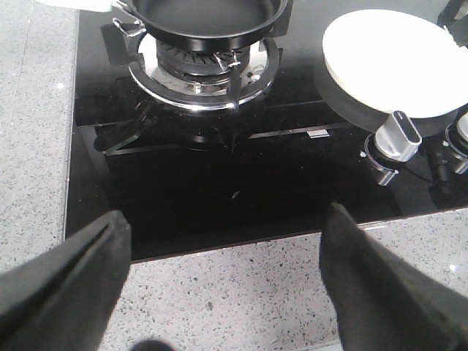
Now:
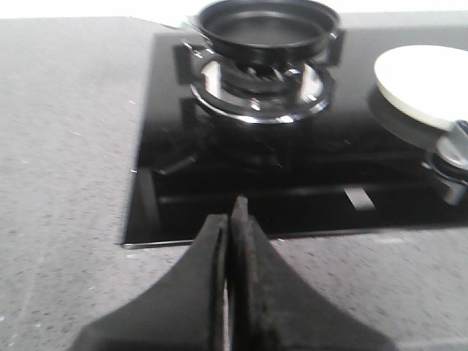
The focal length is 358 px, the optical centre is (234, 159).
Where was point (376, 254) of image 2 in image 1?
[313, 256]
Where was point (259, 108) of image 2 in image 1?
[202, 93]
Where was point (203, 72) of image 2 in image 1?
[139, 49]
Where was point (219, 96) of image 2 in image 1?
[157, 78]
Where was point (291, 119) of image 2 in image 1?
[235, 105]
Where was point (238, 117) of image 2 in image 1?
[179, 104]
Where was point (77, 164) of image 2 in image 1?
[5, 172]
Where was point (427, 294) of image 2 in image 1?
hidden
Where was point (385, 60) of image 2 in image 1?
[334, 30]
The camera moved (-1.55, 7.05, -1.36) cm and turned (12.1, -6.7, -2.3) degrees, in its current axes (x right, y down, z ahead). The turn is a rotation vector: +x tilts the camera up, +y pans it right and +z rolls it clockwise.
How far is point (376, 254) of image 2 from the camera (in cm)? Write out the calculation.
Same point in image 1: (313, 256)
Lens distortion: small
With the camera's turn undone = (313, 256) rotated by (-12.1, 6.7, 2.3) degrees = (362, 353)
Disparity in y = 353 - 254 = 99 px
Pixels from centre = 353 - 159 = 194 px
Depth = (focal length * move down - pixels from centre * move ahead) / disparity = (358 * 7.05 - 194 * (-1.36)) / 99 = (2523.9 - (-263.84)) / 99 = 2787.74 / 99 = 28.2 cm
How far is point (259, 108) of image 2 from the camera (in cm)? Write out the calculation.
Same point in image 1: (202, 93)
Lens distortion: small
With the camera's turn undone = (202, 93) rotated by (-12.1, 6.7, 2.3) degrees = (245, 169)
Disparity in y = 169 - 108 = 61 px
Pixels from centre = 169 - 159 = 10 px
Depth = (focal length * move down - pixels from centre * move ahead) / disparity = (358 * 7.05 - 10 * (-1.36)) / 61 = (2523.9 - (-13.6)) / 61 = 2537.5 / 61 = 41.6 cm
